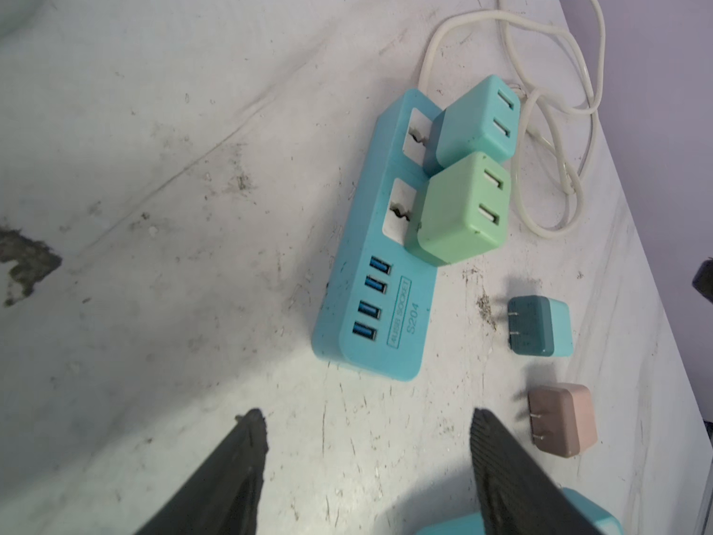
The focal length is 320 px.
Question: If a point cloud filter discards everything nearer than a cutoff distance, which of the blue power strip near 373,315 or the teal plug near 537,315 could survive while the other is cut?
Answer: the teal plug

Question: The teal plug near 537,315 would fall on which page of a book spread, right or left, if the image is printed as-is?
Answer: right

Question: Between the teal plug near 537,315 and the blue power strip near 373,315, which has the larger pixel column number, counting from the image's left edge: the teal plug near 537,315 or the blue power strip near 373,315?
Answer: the teal plug

